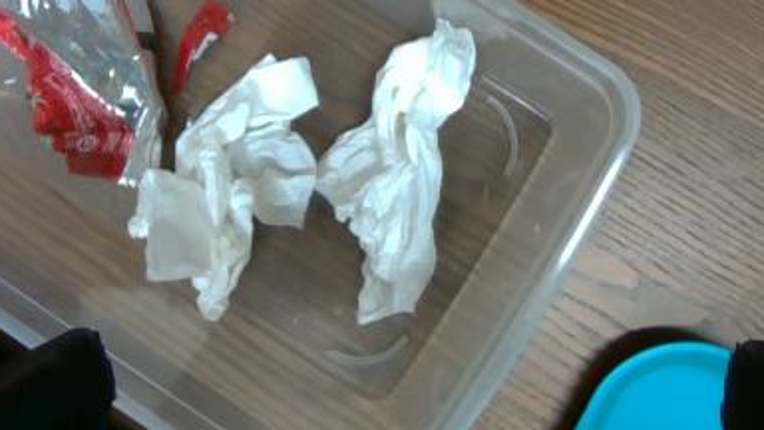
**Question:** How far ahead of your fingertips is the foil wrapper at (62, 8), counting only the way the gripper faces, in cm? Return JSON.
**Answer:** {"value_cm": 23.5}

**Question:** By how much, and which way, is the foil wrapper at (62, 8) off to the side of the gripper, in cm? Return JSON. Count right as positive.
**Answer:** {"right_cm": -17.3}

